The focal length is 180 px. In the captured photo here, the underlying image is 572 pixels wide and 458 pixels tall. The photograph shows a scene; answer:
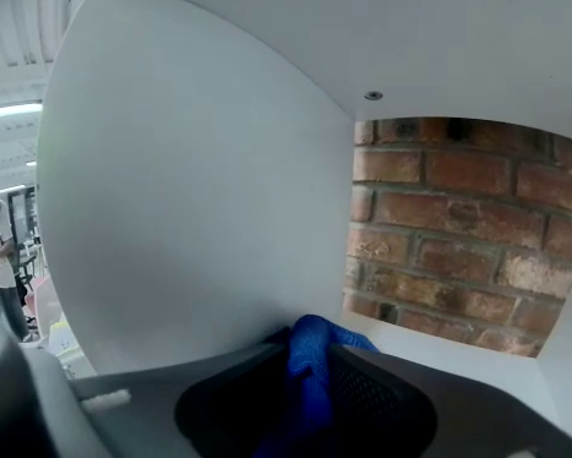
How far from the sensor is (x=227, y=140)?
83mm

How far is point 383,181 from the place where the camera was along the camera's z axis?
0.249 m

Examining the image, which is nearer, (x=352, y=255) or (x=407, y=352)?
(x=407, y=352)

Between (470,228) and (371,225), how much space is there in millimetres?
142

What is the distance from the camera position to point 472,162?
0.165 metres

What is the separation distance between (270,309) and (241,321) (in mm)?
23

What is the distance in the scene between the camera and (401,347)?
13.8 cm

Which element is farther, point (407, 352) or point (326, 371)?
point (407, 352)

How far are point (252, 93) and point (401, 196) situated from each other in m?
0.234

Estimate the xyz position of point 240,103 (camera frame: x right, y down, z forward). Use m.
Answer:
(-0.023, -0.062, 0.084)

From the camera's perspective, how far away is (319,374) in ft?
0.263

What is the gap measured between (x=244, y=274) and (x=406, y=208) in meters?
0.240

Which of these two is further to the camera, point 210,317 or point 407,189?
point 407,189

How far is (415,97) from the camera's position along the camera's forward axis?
4.63 inches

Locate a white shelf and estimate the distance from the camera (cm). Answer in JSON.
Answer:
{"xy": [457, 359], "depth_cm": 10.6}

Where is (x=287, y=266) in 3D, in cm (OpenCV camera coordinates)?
(0.1, 2.6, 12.5)

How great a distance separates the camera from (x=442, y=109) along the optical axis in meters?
0.119

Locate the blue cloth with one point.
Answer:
(300,420)

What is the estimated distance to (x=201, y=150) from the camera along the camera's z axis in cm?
7.5
